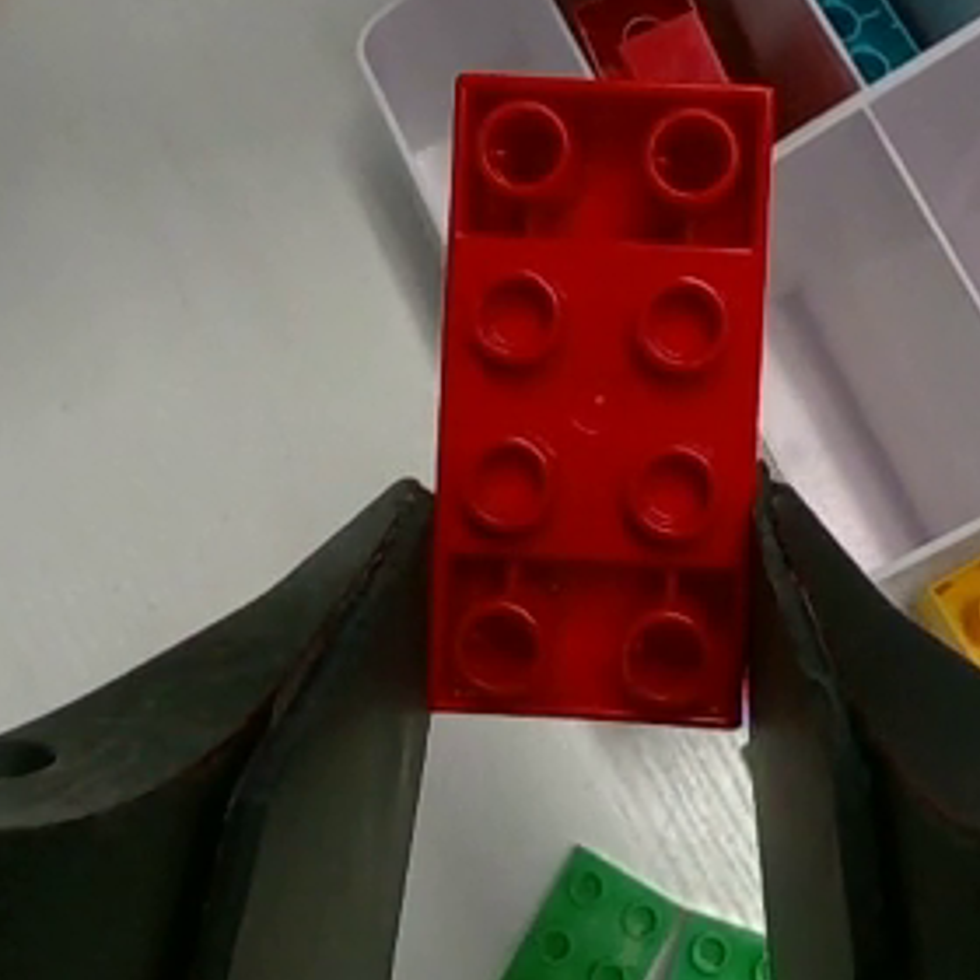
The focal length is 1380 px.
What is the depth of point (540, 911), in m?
0.350
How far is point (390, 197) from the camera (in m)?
0.426
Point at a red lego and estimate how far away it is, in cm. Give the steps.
Position in the image: (607, 201)
Edge pixels: (582, 714), (617, 82)
Size in pixels = sqrt((617 - 582)**2 + (714 - 82)**2) = 633 px
Real size ~ 6.1 cm
Distance from the camera = focal length * real size / size in pixels = 1380 * 6.1 / 633 = 13.3 cm
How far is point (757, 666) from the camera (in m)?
0.123
